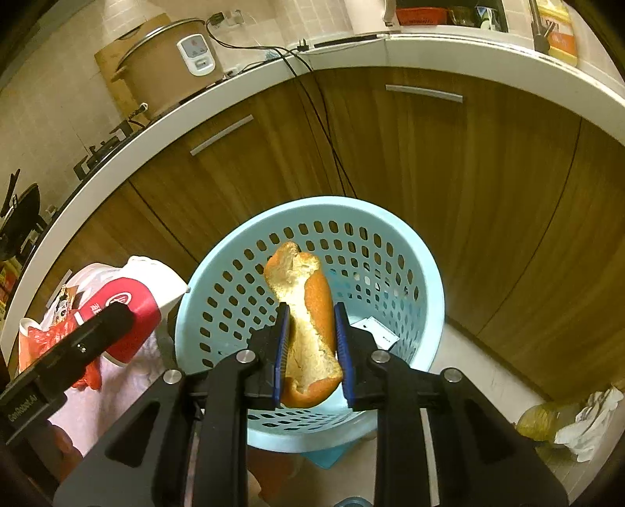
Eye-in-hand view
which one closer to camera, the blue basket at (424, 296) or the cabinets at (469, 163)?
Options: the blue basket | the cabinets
the blue basket
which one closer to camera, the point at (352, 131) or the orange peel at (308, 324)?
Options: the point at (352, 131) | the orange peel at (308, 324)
the orange peel at (308, 324)
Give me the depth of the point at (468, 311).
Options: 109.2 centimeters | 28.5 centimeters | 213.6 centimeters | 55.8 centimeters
55.8 centimeters
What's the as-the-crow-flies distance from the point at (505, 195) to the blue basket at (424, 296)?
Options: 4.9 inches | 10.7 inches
10.7 inches
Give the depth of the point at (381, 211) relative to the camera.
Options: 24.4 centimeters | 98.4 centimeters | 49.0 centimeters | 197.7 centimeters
24.4 centimeters
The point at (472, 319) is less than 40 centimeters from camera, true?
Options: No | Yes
No
